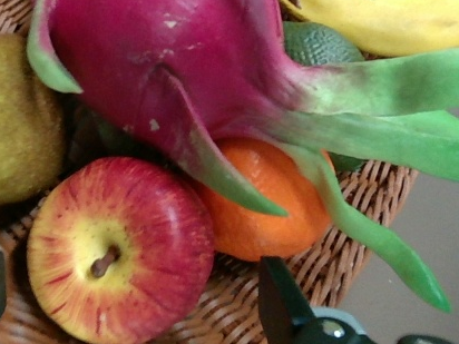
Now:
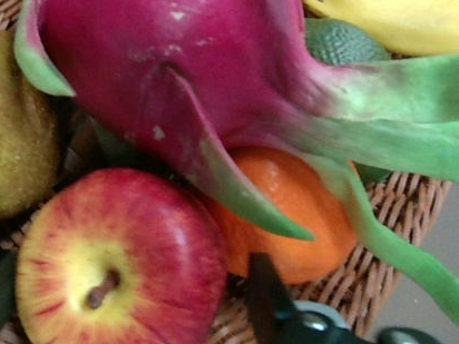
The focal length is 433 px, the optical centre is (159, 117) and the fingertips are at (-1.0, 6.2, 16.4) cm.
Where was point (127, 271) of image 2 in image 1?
[126, 245]
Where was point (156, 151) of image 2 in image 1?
[152, 142]
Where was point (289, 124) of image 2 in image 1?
[268, 117]
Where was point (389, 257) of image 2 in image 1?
[357, 235]
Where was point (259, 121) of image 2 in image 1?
[242, 115]
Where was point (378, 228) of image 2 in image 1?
[347, 210]
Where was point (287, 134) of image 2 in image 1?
[267, 126]
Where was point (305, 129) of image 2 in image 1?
[282, 122]
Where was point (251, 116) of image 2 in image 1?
[234, 110]
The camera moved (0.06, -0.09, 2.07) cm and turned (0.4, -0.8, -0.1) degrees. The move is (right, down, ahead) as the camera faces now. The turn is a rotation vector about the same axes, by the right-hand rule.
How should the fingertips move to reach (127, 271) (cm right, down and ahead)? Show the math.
Same point in image 1: (126, 245)
Lens distortion: small
With the camera's turn undone = (126, 245) rotated by (-0.4, 0.8, 0.1) degrees = (132, 248)
Parallax in y = 248 - 271 = -23 px
Pixels from centre = 248 - 117 = 131 px
Depth = (focal length × move down - pixels from centre × move ahead) / parallax = (433 × (-0.09) - 131 × 2.07) / (-23) = (-38.97 - 271.17) / (-23) = -310.14 / (-23) = 13.5 cm
Right of the camera = (x - centre x) × depth / focal length = (127 - 159) × 13.5 / 433 = -1.0 cm
Down from the camera = (y - centre y) × depth / focal length = (271 - 117) × 13.5 / 433 = 4.8 cm
From the fingertips = (right, down, depth) - fingertips = (-1.0, 4.8, 13.5) - (-1.0, 6.2, 16.4) = (0.0, -1.4, -2.9) cm
Between the fingers? maybe
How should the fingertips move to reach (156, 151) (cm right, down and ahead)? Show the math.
Same point in image 1: (152, 142)
Lens distortion: small
With the camera's turn undone = (152, 142) rotated by (-0.4, 0.8, 0.1) degrees = (158, 145)
Parallax in y = 145 - 151 = -6 px, too small to triangulate
Estimated depth ≈ 14.9 cm
Right of the camera = (x - centre x) × depth / focal length = (156 - 159) × 14.9 / 433 = -0.1 cm
Down from the camera = (y - centre y) × depth / focal length = (151 - 117) × 14.9 / 433 = 1.2 cm
From the fingertips = (right, down, depth) - fingertips = (-0.1, 1.2, 14.9) - (-1.0, 6.2, 16.4) = (0.9, -5.0, -1.5) cm
Between the fingers? no
